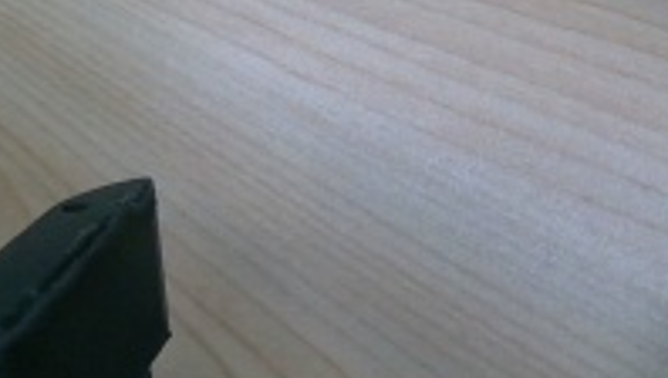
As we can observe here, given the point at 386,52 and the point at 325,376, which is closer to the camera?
the point at 325,376

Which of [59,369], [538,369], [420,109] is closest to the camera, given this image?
[59,369]

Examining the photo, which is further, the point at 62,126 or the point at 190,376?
the point at 62,126

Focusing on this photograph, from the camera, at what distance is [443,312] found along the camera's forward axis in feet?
0.379

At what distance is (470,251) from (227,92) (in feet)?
0.183

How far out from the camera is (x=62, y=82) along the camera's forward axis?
0.487 feet

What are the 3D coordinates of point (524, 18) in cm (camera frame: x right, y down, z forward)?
(3.8, -3.3, 13.9)

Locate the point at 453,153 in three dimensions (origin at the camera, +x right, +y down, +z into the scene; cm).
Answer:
(2.1, -0.6, 12.8)

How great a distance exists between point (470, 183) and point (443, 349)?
0.029 m

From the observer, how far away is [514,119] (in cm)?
12.9

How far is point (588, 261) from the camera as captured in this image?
11.5 centimetres

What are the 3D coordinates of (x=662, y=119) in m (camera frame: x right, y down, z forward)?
(0.059, -0.012, 0.125)

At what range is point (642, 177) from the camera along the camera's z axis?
0.396ft

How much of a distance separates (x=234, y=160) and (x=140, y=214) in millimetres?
51

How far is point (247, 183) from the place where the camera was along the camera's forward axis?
13.2 centimetres

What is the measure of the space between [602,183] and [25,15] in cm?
12.1

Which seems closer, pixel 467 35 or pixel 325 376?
pixel 325 376

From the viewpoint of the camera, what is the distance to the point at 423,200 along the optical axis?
0.125 m

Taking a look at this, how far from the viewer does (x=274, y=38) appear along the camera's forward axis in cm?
14.6

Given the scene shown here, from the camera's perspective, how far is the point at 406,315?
116 millimetres

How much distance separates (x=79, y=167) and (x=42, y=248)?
6.7 cm

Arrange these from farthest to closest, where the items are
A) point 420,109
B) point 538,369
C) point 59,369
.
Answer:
point 420,109 → point 538,369 → point 59,369

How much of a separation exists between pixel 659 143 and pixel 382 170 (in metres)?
0.049
